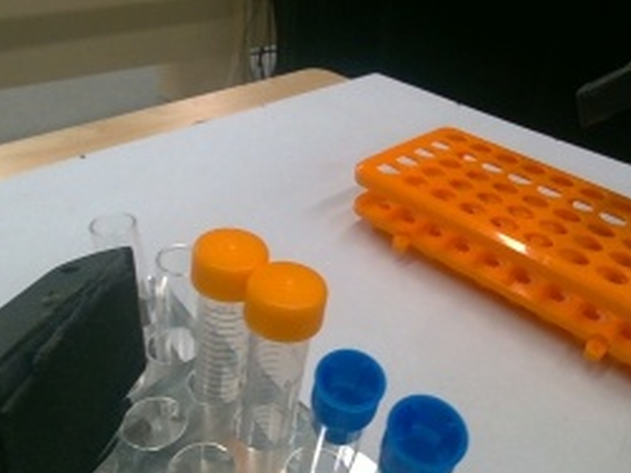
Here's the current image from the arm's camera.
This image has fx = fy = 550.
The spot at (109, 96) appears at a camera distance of 81.3 inches.
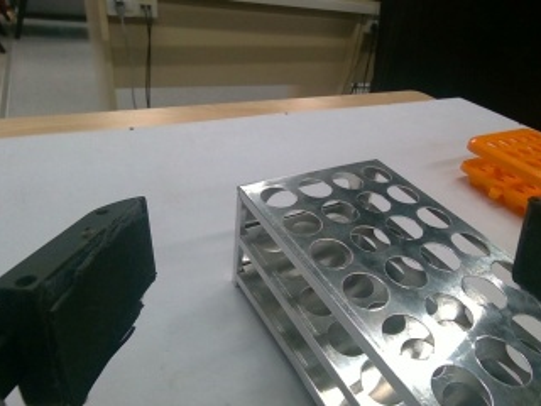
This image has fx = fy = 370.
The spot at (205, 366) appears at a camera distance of 7.4 inches.
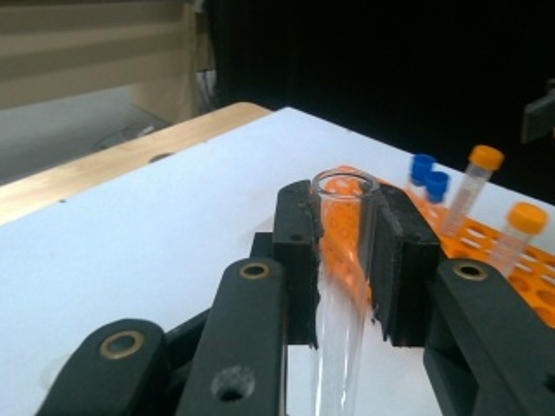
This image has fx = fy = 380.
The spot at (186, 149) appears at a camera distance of 20.1 inches.
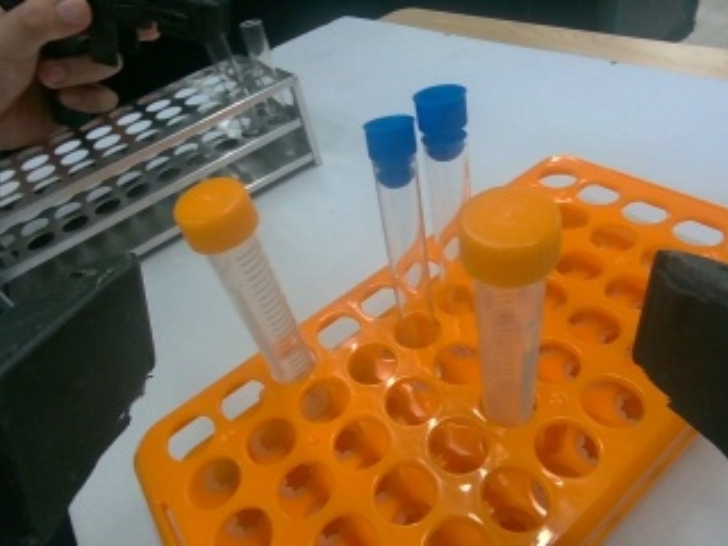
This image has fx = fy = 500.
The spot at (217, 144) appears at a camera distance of 13.7 inches.
